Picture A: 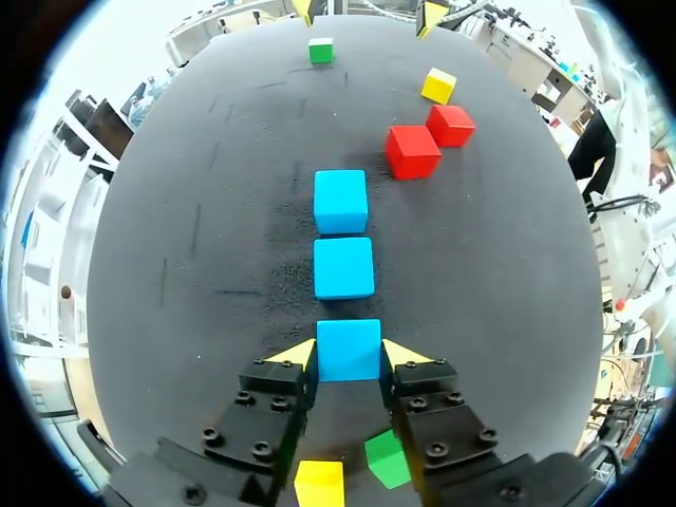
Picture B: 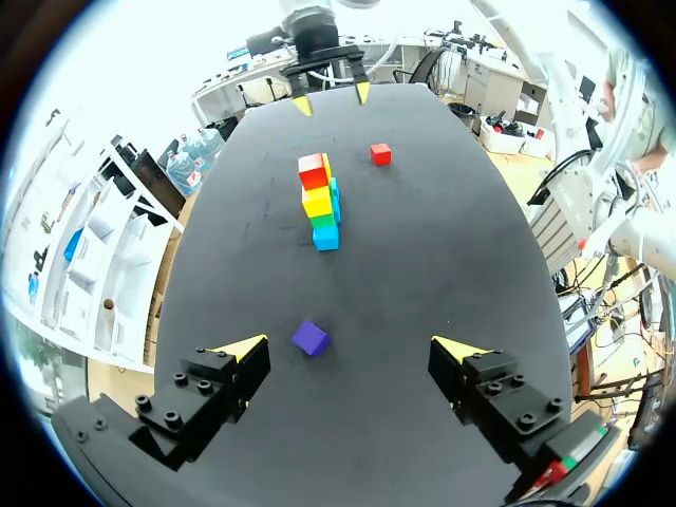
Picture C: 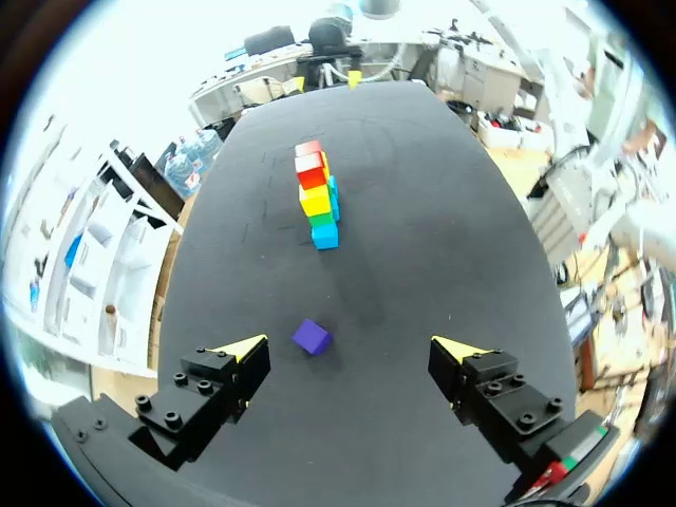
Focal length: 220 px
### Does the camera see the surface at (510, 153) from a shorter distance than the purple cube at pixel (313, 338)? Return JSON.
{"value": false}

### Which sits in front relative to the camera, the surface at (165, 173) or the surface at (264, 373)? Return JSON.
{"value": "surface at (264, 373)"}

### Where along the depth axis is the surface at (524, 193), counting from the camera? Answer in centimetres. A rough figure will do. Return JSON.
{"value_cm": 124}

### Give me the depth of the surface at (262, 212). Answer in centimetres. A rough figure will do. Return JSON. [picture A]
{"value_cm": 15}

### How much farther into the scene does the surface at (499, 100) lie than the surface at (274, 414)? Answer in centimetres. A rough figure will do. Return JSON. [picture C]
{"value_cm": 103}

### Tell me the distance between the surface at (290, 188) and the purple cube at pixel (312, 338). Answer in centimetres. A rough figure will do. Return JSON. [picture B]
{"value_cm": 28}

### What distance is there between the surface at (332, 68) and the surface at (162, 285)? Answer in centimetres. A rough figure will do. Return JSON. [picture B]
{"value_cm": 263}

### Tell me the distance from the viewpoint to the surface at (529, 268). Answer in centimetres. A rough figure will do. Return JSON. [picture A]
{"value_cm": 15}

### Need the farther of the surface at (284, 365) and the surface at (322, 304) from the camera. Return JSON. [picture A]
{"value": "surface at (322, 304)"}

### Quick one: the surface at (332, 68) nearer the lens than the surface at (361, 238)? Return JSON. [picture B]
{"value": false}

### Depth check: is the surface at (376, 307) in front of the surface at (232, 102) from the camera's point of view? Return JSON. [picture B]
{"value": true}

